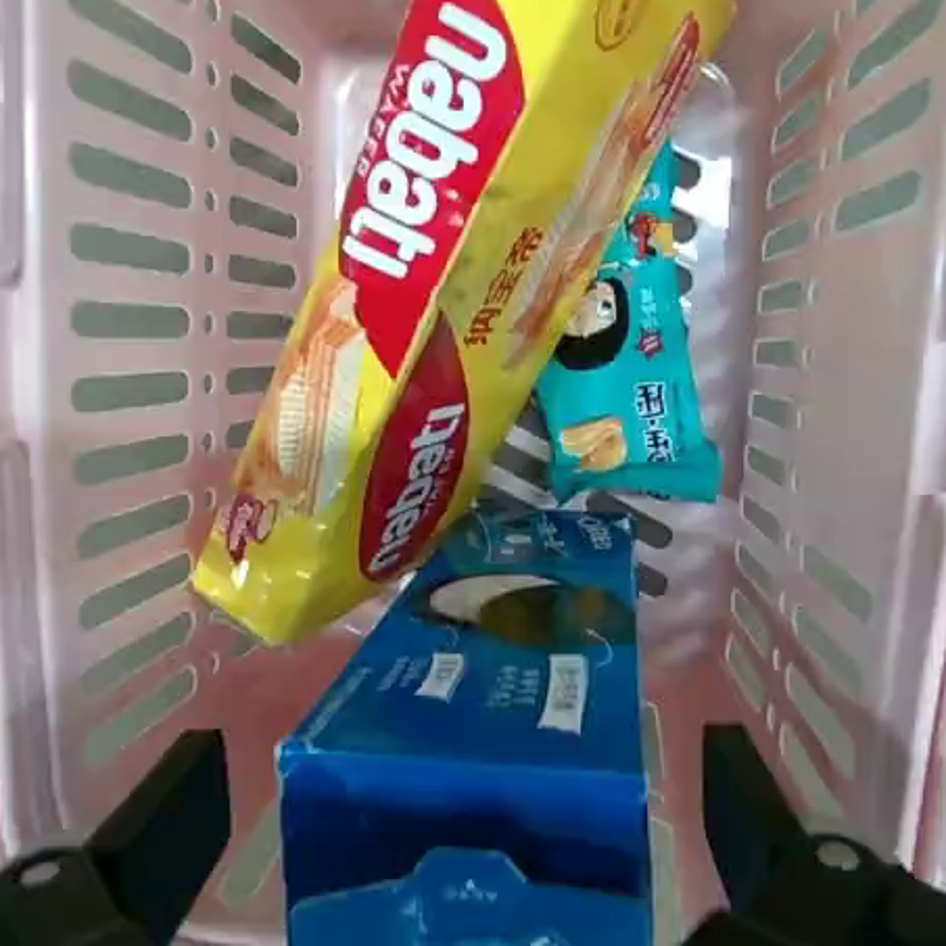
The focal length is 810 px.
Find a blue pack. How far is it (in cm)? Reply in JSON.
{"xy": [473, 748], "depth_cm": 12.8}
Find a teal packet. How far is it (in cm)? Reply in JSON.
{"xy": [631, 372], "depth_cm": 25.0}
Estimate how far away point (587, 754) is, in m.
0.127
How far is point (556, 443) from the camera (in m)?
0.260
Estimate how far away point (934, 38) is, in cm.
15.0
